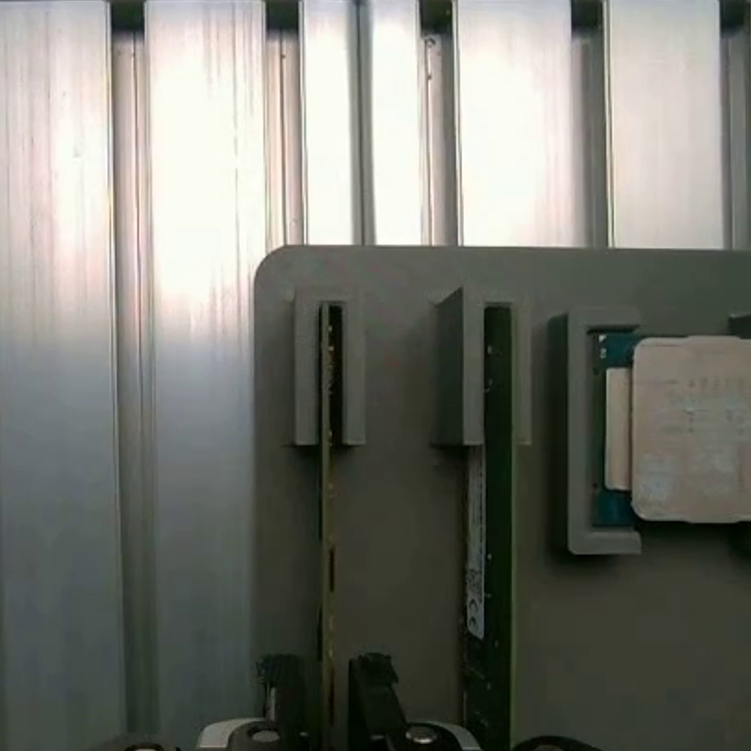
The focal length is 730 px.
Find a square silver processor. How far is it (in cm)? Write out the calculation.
Pixel: (714, 445)
Endpoints: (706, 338), (706, 521)
Size in pixels = 521 - 338 = 183 px
Actual size: about 4.3 cm
Distance = focal length * actual size / size in pixels = 730 * 4.3 / 183 = 17.2 cm
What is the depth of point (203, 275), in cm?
18.6
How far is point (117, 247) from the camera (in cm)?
18.7
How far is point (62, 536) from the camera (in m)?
0.186
